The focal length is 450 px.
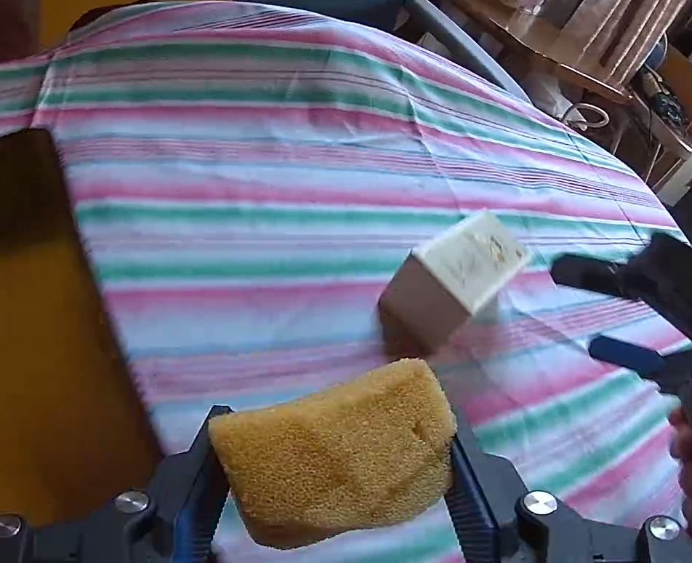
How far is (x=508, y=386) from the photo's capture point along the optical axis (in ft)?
0.943

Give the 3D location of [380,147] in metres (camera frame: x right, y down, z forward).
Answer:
(0.032, -0.123, 0.397)

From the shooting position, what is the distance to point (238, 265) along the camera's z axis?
269 millimetres

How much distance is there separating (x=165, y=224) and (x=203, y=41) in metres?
0.198

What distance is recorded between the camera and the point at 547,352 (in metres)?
0.321

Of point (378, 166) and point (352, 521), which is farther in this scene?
point (378, 166)

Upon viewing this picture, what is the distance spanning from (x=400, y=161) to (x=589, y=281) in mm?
227

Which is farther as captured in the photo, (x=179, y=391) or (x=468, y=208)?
(x=468, y=208)

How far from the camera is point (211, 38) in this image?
35.0cm

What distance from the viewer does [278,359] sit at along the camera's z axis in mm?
241

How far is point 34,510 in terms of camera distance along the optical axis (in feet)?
0.485

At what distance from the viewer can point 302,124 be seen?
1.215 feet

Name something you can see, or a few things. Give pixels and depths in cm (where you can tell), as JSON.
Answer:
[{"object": "cream carton", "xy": [461, 284], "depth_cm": 25.8}, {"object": "amber box", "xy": [3, 327], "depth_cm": 18.9}, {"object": "cluttered desk", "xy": [562, 36]}, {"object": "yellow sponge", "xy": [337, 462], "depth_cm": 8.0}]

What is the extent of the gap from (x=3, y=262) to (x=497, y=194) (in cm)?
42.1

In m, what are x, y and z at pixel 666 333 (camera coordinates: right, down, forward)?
(0.363, 0.055, 0.408)

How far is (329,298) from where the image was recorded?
0.279 meters

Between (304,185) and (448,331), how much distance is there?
0.154 meters

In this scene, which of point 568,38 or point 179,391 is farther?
point 568,38
